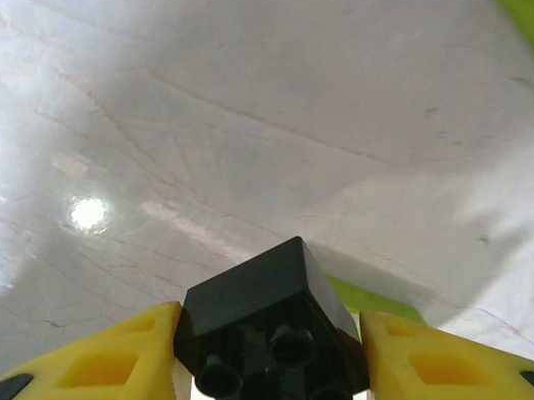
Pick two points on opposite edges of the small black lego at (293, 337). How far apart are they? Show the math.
Real size ≈ 3.5 cm
Endpoints: (195, 385), (347, 311)
Size in pixels = √((347 - 195)² + (385 - 311)²) = 169 px
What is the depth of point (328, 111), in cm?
13.6
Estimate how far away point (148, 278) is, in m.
0.151
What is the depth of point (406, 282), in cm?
16.4
